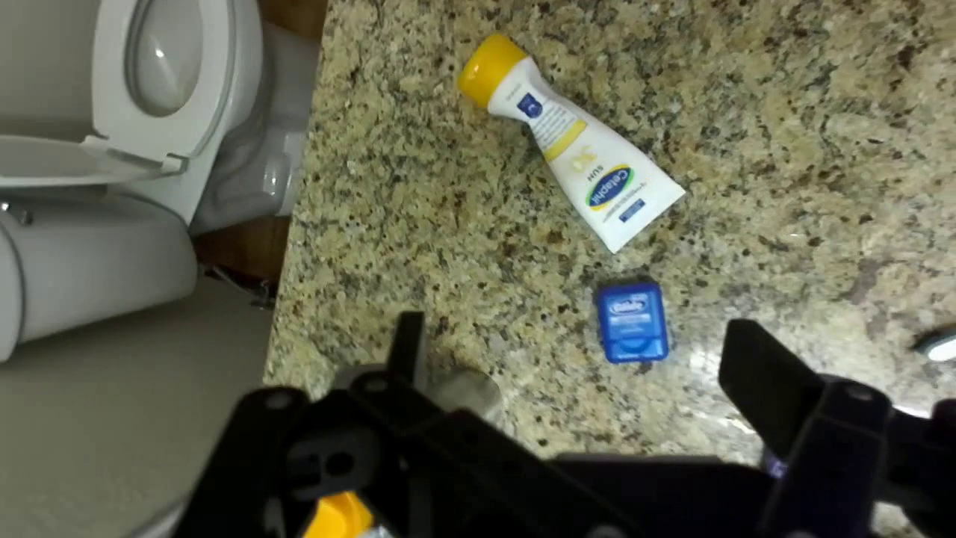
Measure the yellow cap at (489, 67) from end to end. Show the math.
Physical span: about 4.4 cm
Opposite edges: (467, 96), (510, 41)
Span in the image = sqrt((510 - 467)^2 + (96 - 41)^2) = 70 px
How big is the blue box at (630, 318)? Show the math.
Physical span: about 5.0 cm
Opposite edges: (626, 285), (637, 361)
Span in the image = sqrt((637 - 626)^2 + (361 - 285)^2) = 77 px
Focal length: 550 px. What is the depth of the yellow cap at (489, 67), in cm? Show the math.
Distance from the camera = focal length * physical span / span in the image = 550 * 4.4 / 70 = 34.6 cm
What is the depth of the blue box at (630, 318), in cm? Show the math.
Distance from the camera = focal length * physical span / span in the image = 550 * 5.0 / 77 = 35.7 cm
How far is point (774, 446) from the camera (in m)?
0.134
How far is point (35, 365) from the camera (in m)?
0.824
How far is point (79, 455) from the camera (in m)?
0.697
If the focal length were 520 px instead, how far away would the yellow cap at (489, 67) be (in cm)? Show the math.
Distance from the camera = focal length * physical span / span in the image = 520 * 4.4 / 70 = 32.7 cm
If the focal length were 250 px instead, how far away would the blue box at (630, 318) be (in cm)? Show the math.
Distance from the camera = focal length * physical span / span in the image = 250 * 5.0 / 77 = 16.2 cm
